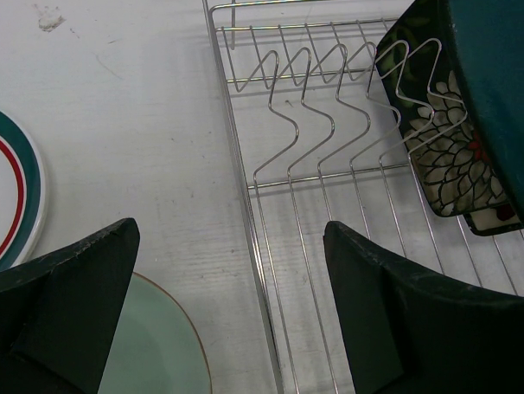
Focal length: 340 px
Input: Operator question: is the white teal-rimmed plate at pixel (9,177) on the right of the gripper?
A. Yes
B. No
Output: B
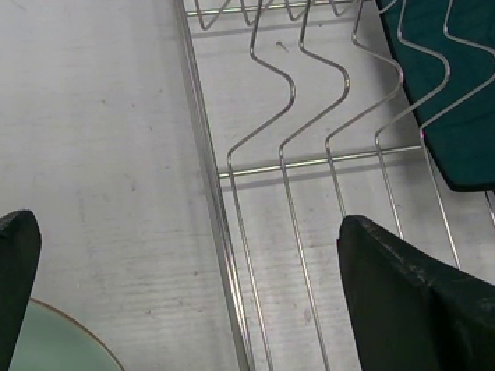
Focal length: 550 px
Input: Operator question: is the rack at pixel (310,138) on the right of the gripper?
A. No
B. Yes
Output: B
